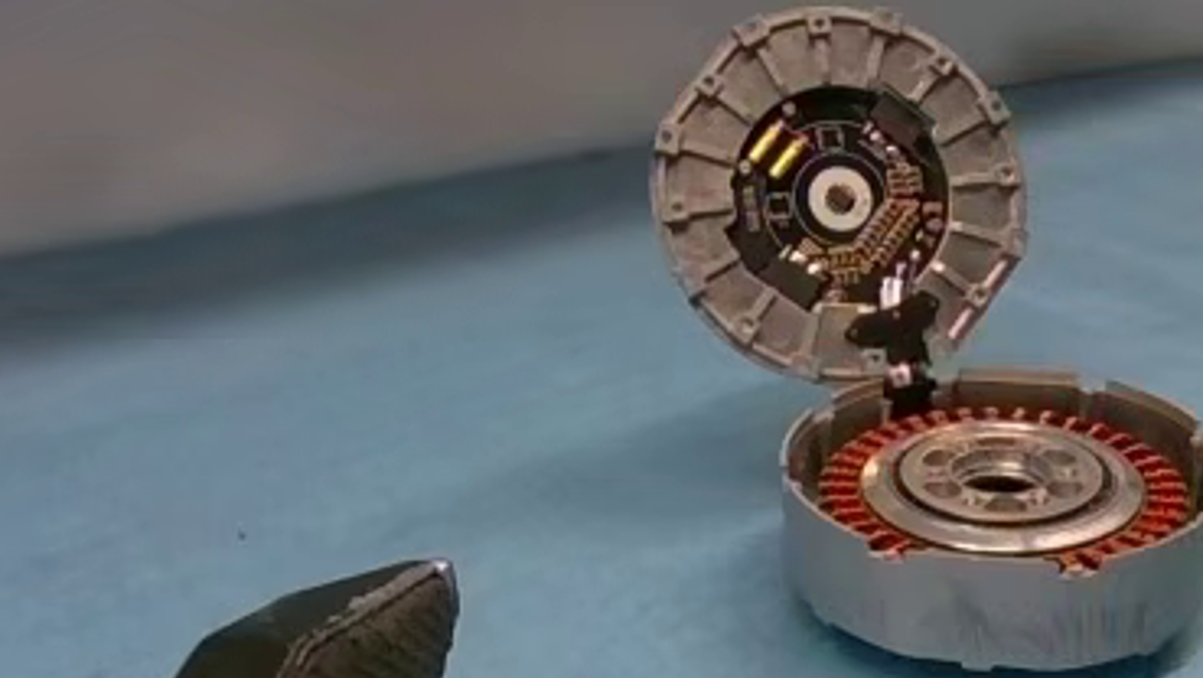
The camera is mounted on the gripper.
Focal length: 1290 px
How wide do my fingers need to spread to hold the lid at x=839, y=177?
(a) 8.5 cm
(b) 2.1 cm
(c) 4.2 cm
(a) 8.5 cm

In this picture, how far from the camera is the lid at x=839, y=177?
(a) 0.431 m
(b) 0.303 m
(b) 0.303 m

